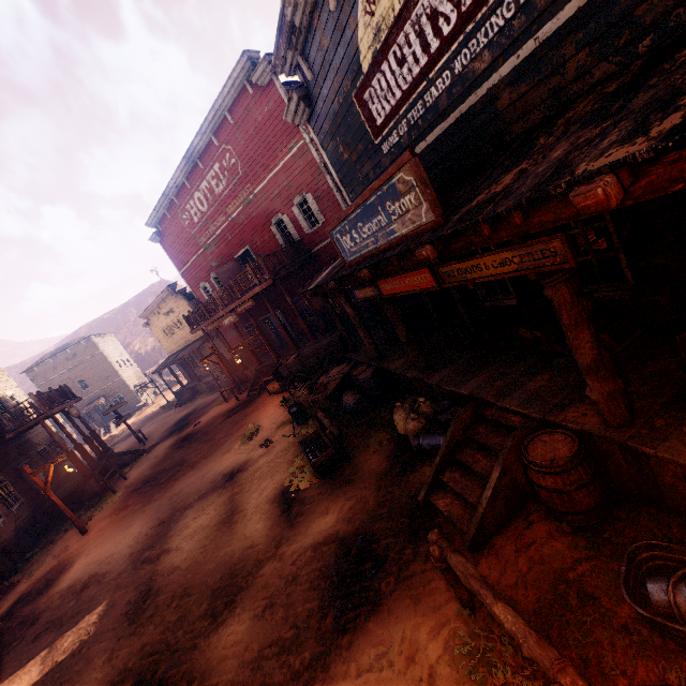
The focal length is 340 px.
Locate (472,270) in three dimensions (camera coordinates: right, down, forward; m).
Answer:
(1.53, -0.86, 4.06)

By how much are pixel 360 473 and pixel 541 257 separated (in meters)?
5.67

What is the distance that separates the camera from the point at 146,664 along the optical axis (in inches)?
225

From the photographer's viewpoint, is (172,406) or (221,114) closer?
(221,114)

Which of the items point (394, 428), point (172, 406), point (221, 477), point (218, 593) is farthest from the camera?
point (172, 406)

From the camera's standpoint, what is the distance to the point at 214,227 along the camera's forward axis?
20.8 metres

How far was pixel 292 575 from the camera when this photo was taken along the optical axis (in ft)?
19.0

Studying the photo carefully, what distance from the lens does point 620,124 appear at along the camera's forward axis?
2.34m

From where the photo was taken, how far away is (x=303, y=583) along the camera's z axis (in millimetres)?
5488

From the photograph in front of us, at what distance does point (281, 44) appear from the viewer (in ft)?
25.5

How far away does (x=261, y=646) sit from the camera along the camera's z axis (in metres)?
4.88

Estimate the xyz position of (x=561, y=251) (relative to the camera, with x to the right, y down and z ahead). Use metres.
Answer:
(1.88, -0.79, 2.96)

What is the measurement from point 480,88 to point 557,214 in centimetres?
333

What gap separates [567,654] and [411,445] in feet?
13.9

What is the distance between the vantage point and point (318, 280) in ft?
32.4

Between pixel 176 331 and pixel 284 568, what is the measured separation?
95.7 ft

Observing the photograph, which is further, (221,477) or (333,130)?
(221,477)

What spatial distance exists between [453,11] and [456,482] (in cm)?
656

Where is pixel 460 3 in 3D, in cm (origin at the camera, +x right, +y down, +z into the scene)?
(152, -439, 443)

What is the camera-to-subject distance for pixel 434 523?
17.0ft

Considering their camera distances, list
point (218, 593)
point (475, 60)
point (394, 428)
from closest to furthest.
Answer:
point (475, 60) < point (218, 593) < point (394, 428)

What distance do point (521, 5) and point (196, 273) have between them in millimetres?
24152

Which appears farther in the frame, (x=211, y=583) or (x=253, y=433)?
(x=253, y=433)
